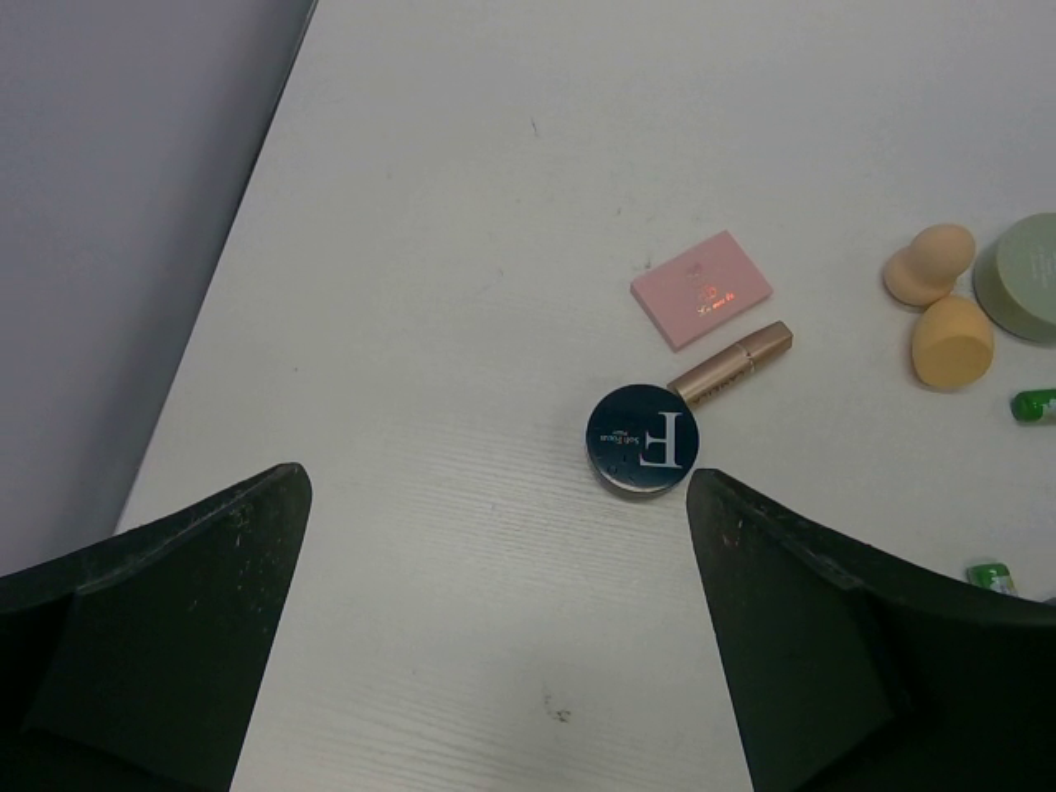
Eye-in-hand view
Which object has less sideways clearance from the picture's right border, the pink palette or the green compact? Answer in JSON.
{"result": "the green compact"}
In a per-half count of items, which half's total, left or right, does the pink palette not add to? Answer in JSON.
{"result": "left"}
Mirror this picture across its vertical midline: is the green compact now right or left of centre? Answer in JSON.
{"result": "left"}
